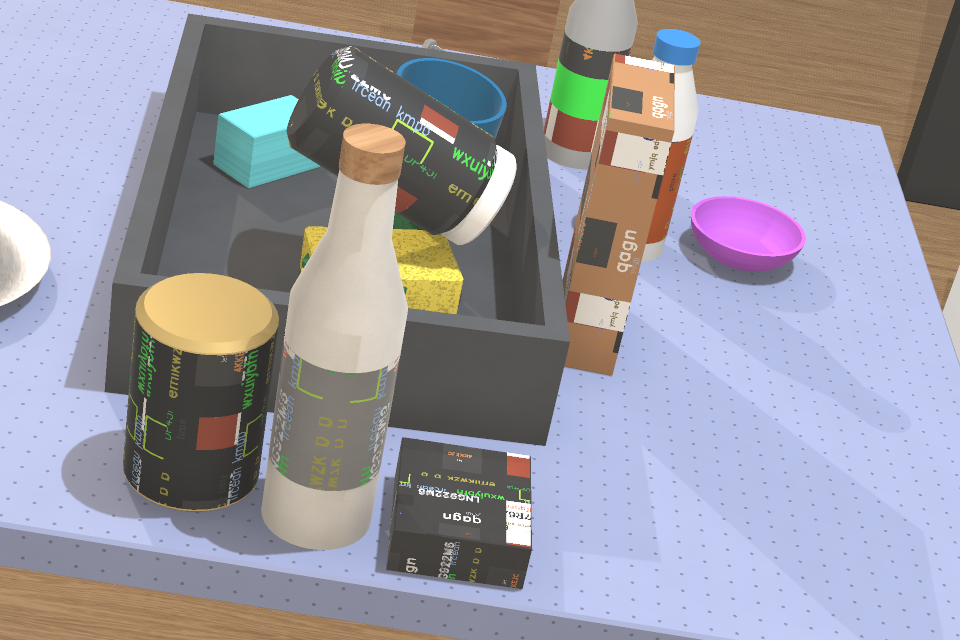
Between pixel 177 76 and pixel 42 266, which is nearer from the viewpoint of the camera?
pixel 42 266

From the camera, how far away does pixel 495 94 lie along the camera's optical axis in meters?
1.241

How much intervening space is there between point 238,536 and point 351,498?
0.065 metres

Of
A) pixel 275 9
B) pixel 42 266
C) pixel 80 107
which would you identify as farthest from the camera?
pixel 275 9

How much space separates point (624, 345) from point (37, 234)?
38.4cm

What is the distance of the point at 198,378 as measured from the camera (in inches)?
35.88

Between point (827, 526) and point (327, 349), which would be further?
point (827, 526)

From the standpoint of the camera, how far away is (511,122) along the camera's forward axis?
4.387 feet

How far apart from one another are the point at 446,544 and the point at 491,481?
0.057m

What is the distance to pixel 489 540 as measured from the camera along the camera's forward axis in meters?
0.939

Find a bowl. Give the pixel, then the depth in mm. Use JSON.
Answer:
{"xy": [746, 233], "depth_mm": 1327}

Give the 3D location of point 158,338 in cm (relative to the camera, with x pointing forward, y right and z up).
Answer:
(90.7, -16.2, -0.9)

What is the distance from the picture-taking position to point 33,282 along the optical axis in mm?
1094

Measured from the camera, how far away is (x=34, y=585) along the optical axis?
1.966 m

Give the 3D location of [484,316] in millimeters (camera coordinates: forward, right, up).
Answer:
(1174, 3, 2)

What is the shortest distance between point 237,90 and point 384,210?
50.7cm

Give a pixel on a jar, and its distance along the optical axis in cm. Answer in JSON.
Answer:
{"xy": [438, 144], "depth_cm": 110.2}

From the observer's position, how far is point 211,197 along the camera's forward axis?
4.082ft

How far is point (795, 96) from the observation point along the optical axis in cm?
345.3
